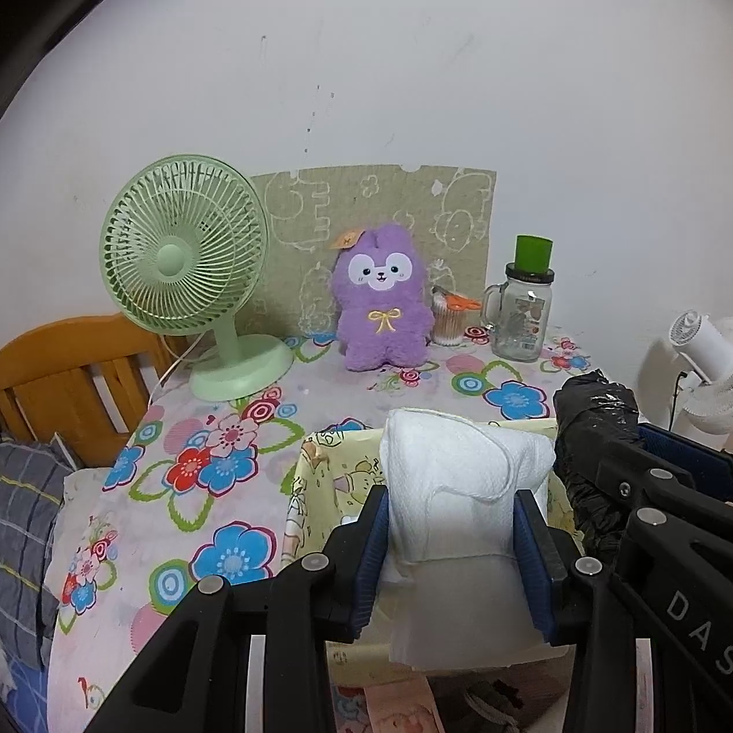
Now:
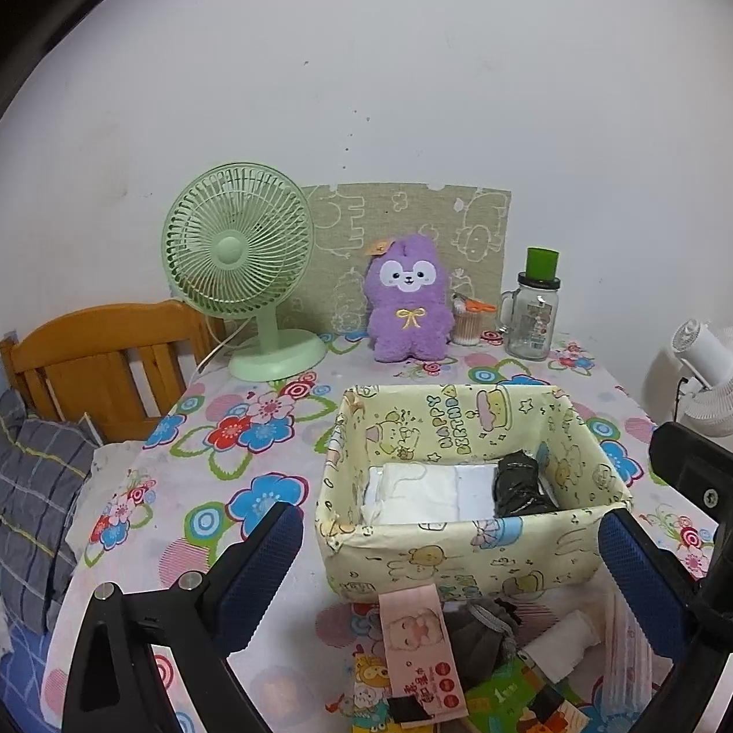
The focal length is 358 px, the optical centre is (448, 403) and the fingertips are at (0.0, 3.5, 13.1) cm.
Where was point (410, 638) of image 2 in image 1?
out of view
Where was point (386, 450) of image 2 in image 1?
[359, 500]
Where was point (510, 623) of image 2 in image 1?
[512, 713]
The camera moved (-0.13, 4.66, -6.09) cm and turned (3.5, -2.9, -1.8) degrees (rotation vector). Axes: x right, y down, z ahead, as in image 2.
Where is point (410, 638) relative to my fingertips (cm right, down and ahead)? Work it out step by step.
Same point in image 1: out of view, so can't triangulate
Depth ≈ 18.0 cm
Right of the camera ≈ -2.3 cm
Down from the camera ≈ 14.0 cm
From the fingertips = (right, down, depth) - fingertips = (-2.3, 14.0, 18.0) - (0.0, 3.5, 13.1) = (-2.3, 10.5, 4.9) cm
Would closing now pinch that exact spot? no
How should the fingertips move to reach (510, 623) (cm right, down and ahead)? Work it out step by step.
Same point in image 1: (512, 713)
Lens distortion: too large to triangulate
Depth ≈ 19.2 cm
Right of the camera ≈ 3.9 cm
Down from the camera ≈ 13.8 cm
From the fingertips = (right, down, depth) - fingertips = (3.9, 13.8, 19.2) - (0.0, 3.5, 13.1) = (3.9, 10.3, 6.1) cm
Would closing now pinch that exact spot? no
